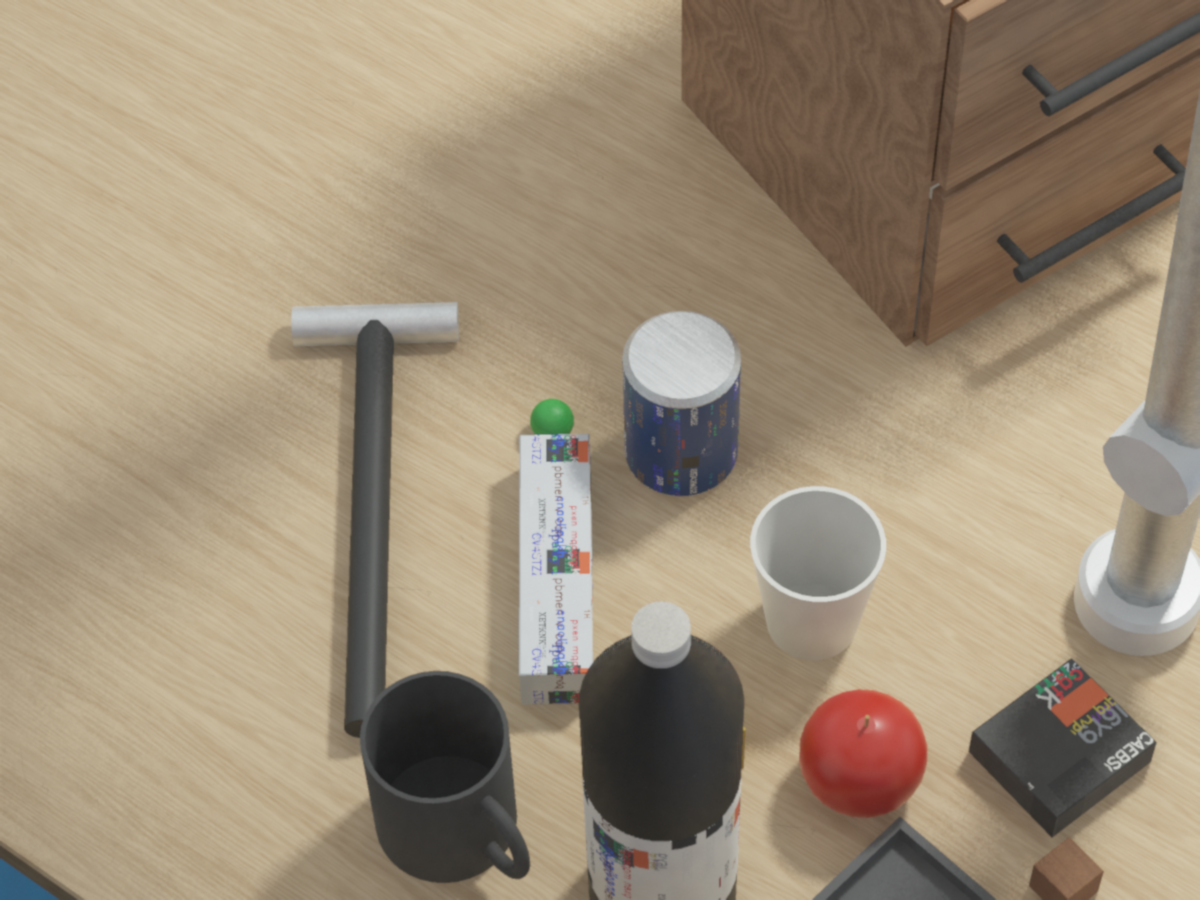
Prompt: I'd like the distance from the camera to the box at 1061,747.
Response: 1.77 m

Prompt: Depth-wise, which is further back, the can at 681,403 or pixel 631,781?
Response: The can at 681,403

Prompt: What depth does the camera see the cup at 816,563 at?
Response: 1.85 m

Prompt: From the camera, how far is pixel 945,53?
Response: 1.73 m

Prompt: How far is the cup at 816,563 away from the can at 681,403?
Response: 0.14 m

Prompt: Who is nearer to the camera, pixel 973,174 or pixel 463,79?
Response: Pixel 973,174

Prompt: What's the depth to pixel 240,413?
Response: 1.95 m

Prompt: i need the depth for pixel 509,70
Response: 2.11 m

